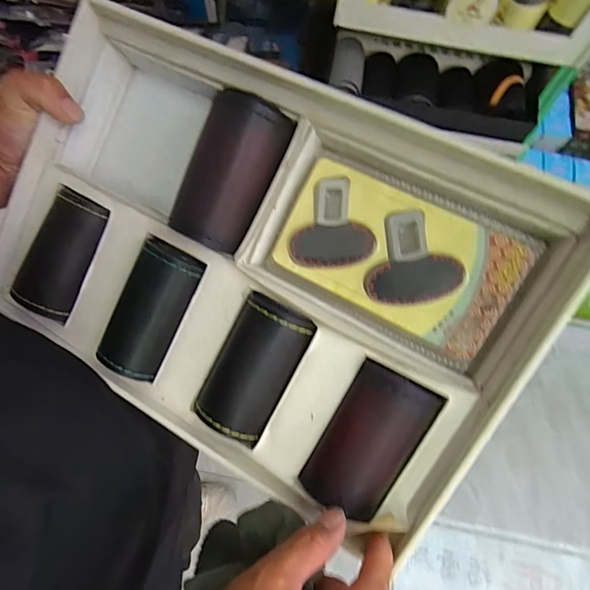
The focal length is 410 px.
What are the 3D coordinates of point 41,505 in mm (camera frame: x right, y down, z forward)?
(-147, 122, 217)

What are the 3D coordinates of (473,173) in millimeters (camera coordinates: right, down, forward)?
(110, -75, 272)

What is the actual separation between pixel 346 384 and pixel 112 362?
18.1cm

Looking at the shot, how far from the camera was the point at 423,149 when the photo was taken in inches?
10.96

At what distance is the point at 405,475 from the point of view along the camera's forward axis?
27.9 centimetres

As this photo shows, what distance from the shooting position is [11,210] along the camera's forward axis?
35.1cm

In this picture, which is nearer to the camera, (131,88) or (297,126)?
(297,126)

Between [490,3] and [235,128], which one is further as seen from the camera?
[490,3]

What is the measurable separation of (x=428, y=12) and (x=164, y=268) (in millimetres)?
615

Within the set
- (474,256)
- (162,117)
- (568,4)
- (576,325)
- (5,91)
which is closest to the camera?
(474,256)

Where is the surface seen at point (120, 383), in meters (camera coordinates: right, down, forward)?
(-0.145, 0.074, 0.324)

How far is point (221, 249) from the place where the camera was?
311 millimetres

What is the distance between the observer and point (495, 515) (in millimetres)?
1209

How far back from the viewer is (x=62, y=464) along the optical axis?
241mm

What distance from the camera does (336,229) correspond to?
0.306 metres

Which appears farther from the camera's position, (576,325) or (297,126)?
(576,325)

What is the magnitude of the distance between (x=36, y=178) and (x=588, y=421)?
1663 mm

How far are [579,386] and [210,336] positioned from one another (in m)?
1.528

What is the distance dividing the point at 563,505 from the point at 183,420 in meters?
1.346

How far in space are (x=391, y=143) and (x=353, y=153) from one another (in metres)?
0.032

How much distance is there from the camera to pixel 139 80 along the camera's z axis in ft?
1.231

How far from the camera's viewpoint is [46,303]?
0.335m

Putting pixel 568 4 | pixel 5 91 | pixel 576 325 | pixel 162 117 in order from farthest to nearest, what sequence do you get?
pixel 576 325 → pixel 568 4 → pixel 162 117 → pixel 5 91
